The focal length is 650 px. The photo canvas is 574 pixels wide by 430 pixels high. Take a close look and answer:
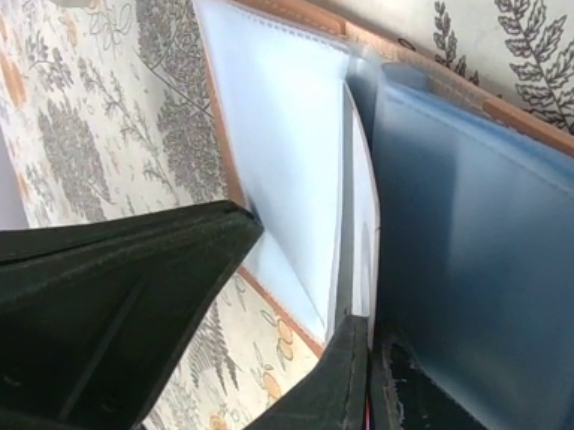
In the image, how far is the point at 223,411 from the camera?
314 mm

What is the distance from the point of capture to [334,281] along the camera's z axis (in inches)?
6.74

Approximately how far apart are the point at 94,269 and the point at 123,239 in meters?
0.01

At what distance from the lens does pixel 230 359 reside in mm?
281

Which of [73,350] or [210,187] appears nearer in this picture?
[73,350]

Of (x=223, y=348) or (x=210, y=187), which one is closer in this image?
(x=210, y=187)

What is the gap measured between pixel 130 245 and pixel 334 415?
0.12 m

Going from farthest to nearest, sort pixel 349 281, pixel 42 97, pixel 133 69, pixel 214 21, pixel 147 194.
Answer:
pixel 42 97, pixel 147 194, pixel 133 69, pixel 214 21, pixel 349 281

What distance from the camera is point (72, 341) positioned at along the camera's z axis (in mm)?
194

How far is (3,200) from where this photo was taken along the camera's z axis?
738 millimetres

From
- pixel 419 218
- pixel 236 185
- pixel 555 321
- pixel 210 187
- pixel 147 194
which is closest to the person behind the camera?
pixel 555 321

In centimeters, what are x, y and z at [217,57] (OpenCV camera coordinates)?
(-1.9, -4.4, 18.8)

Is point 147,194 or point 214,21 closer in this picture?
point 214,21

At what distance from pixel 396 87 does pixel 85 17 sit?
22.8cm

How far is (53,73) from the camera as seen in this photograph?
40.6 cm

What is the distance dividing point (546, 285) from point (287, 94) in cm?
8.4

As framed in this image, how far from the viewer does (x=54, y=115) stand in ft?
1.43

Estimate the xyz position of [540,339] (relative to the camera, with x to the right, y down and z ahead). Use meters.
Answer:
(0.046, 0.022, 0.110)

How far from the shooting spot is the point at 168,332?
20.6 cm

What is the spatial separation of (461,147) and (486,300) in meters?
0.03

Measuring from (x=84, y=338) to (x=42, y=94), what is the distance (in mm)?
293

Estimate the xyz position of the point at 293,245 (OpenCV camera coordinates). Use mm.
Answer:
(3, 9, 188)

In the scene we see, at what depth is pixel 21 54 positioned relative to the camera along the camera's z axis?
1.547 feet
